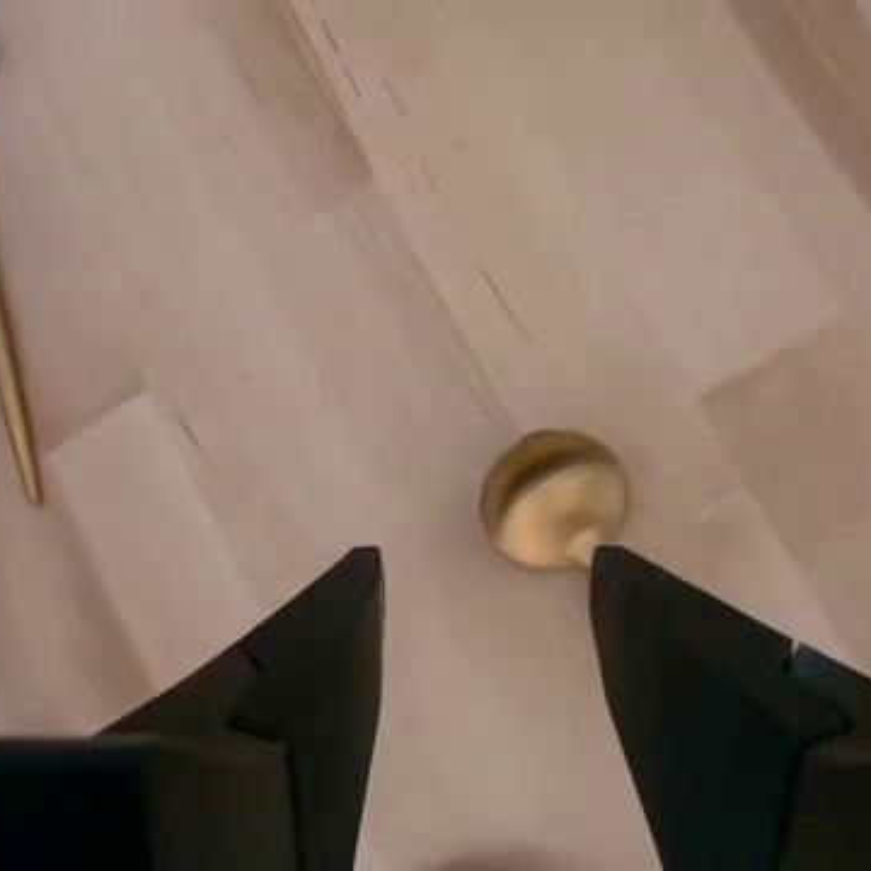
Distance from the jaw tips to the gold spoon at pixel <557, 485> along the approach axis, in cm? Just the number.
9.0

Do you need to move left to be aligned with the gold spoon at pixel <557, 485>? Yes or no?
no

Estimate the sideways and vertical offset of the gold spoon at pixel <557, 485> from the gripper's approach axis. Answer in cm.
right 2.3, then down 2.6

